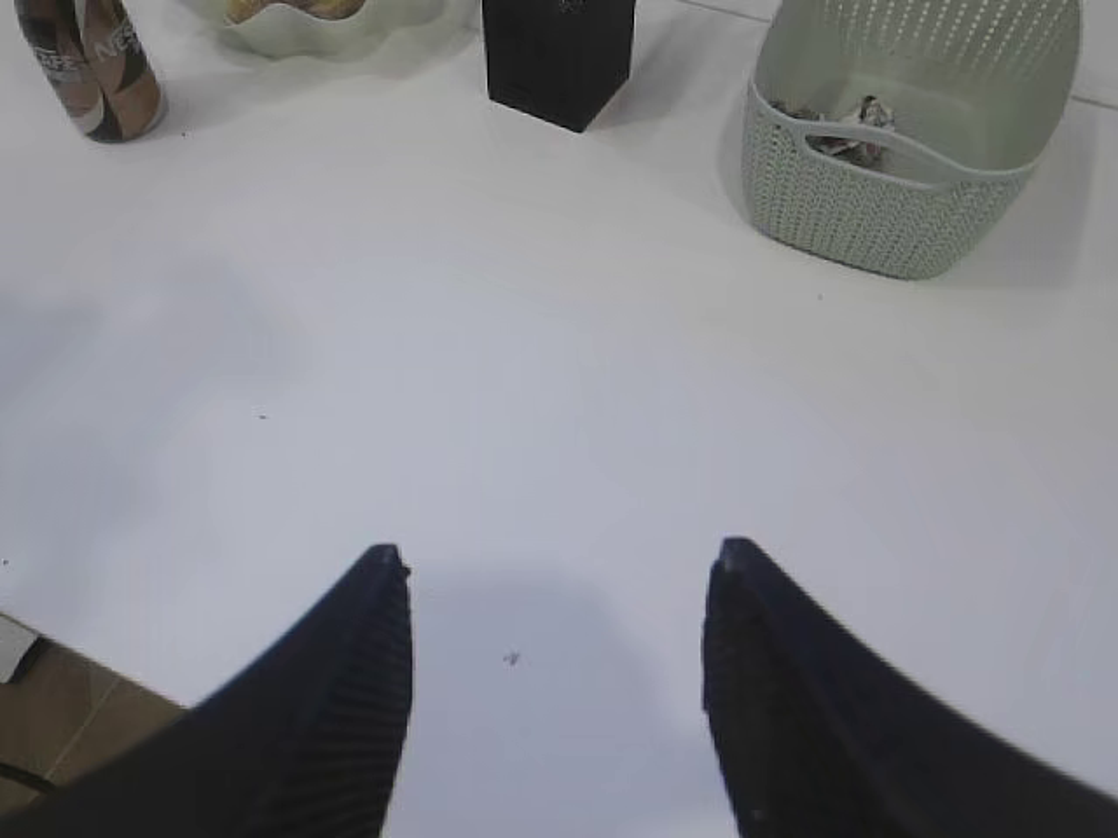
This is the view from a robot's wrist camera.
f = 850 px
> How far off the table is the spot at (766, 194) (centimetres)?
3.5 centimeters
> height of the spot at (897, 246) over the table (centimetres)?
3.0 centimeters
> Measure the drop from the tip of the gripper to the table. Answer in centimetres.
24.6 centimeters
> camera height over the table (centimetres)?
36.0 centimeters
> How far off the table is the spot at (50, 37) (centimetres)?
8.2 centimeters
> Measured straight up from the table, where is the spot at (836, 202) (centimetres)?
4.9 centimeters
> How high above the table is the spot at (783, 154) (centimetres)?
6.9 centimeters
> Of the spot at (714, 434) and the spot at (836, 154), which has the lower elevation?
the spot at (714, 434)
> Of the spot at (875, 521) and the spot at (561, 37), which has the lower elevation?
the spot at (875, 521)
